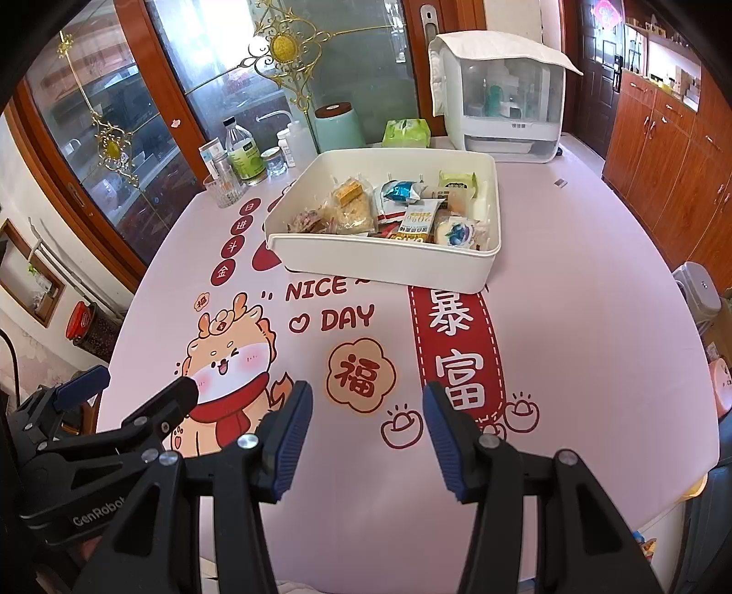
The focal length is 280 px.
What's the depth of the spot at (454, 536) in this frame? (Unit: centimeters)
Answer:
About 20.2 centimeters
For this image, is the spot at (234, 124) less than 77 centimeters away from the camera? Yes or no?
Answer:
Yes
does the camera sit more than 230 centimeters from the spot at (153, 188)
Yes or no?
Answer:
No
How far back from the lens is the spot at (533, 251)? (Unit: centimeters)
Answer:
About 36.6 centimeters
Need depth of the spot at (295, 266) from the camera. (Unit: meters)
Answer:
About 0.406 meters
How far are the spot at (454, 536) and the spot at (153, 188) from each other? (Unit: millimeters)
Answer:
About 1978 millimeters
